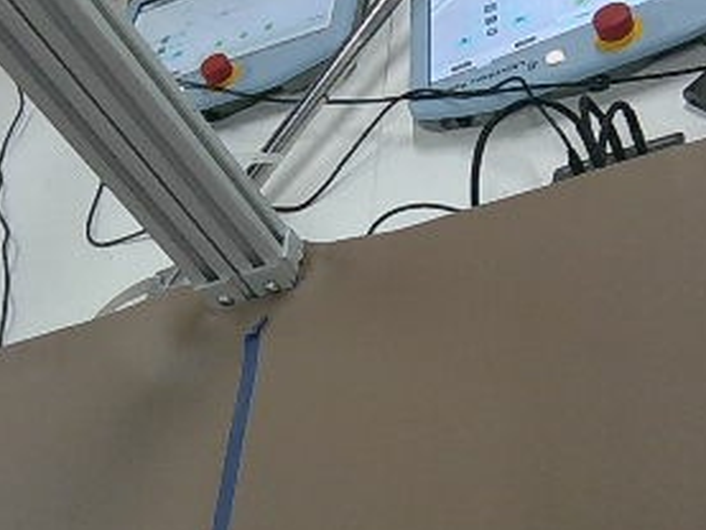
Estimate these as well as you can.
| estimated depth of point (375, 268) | 69.8 cm |
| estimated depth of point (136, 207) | 67.5 cm |
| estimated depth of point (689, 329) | 56.1 cm |
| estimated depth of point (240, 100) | 106.1 cm |
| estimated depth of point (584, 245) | 63.1 cm |
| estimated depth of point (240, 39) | 112.0 cm |
